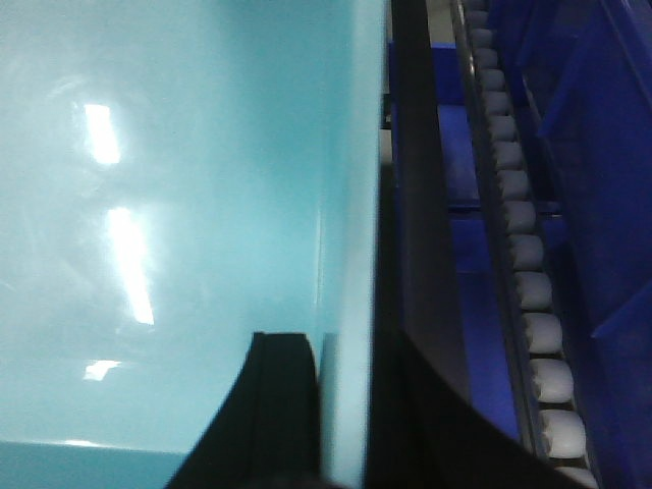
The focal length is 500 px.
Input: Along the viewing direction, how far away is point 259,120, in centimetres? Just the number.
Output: 17.6
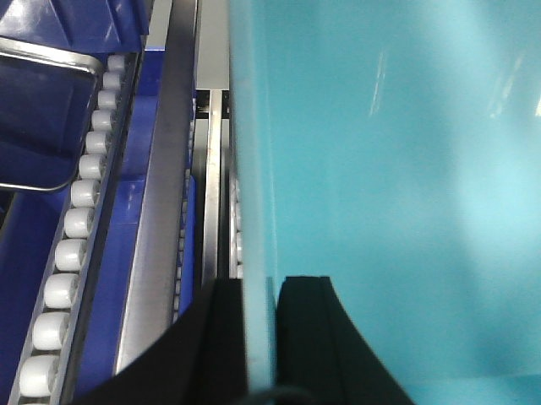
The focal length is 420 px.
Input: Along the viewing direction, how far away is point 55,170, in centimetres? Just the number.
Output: 43.1
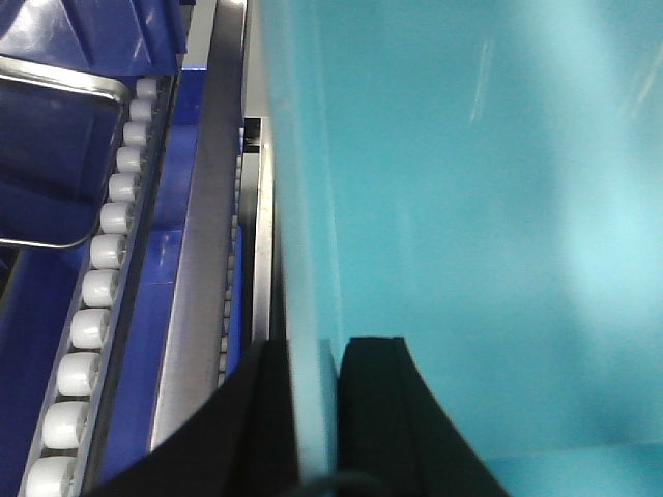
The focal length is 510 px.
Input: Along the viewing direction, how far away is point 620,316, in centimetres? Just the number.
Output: 19.3
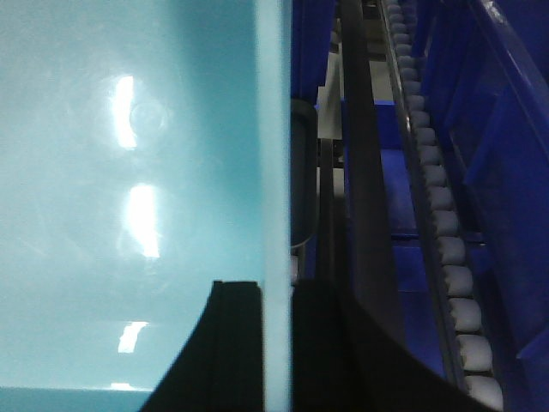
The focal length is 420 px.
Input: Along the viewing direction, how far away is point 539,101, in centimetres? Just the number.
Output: 28.9
